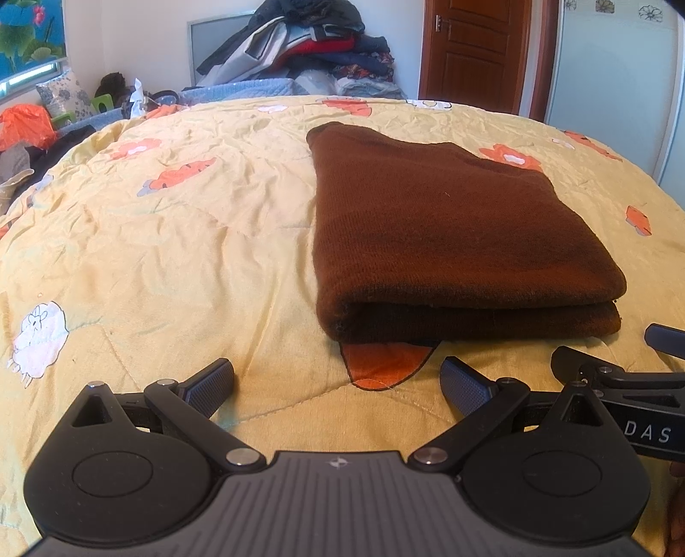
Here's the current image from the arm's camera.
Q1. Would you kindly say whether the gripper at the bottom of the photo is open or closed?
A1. Open

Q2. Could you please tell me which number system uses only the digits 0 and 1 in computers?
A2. Binary

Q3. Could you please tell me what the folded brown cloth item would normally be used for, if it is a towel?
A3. Drying things

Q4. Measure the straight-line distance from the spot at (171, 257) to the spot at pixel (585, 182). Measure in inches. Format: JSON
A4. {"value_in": 23.7}

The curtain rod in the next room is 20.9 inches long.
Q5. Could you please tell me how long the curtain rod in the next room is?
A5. The curtain rod in the next room is 20.9 inches long.

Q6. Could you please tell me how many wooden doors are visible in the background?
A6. One

